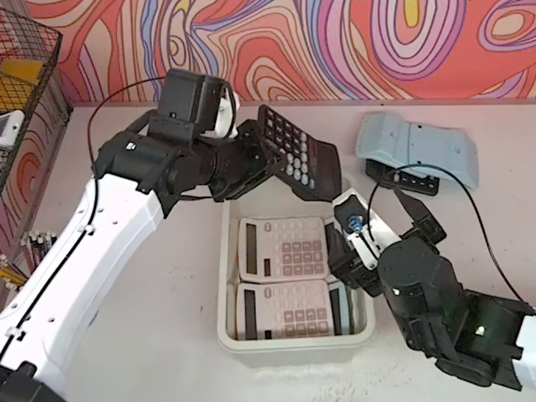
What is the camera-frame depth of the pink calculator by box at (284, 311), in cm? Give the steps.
Edges: (284, 280), (284, 342)
Actual span ~ 9.4 cm
Apparent span = 342 - 280 = 62 px
Focal length ~ 570 px
Depth = focal length * actual span / apparent span = 570 * 9.4 / 62 = 86.4 cm
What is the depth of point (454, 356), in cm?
56.1
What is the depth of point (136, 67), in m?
1.190
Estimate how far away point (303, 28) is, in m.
1.126
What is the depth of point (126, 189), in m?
0.513
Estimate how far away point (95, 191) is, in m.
0.508
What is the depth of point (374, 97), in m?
1.265
